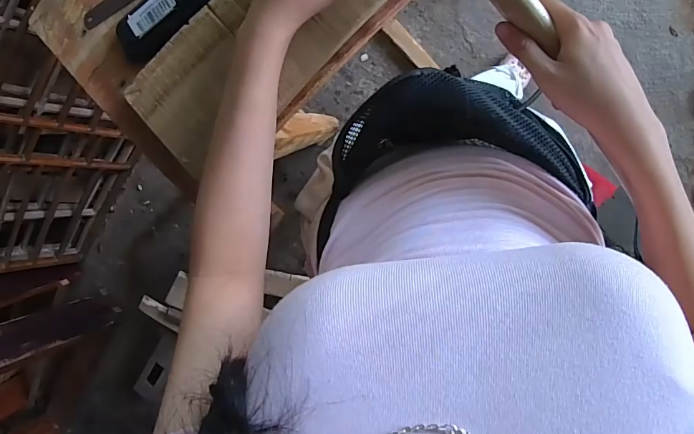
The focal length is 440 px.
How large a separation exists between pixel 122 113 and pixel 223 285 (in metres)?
0.21

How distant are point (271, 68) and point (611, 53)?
0.24 metres

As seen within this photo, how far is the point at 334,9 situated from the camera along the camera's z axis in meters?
0.33

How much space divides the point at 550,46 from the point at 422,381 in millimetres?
237

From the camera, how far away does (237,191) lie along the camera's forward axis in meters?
0.33

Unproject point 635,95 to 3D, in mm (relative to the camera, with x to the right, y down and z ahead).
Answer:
(189, -81, 235)

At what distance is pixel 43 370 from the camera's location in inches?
59.50

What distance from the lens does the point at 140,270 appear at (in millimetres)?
1407

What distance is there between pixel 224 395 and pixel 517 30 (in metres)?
0.30

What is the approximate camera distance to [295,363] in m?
0.19

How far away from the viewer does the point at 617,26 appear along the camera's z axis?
1079mm

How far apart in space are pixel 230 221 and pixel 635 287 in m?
0.28

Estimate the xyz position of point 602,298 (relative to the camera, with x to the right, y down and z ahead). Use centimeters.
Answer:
(10.9, 3.5, 16.3)

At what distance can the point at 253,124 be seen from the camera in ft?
1.07

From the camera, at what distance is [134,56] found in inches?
13.88

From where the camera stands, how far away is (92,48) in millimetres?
374

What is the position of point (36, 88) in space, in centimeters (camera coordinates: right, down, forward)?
(-77.4, -31.9, 85.5)
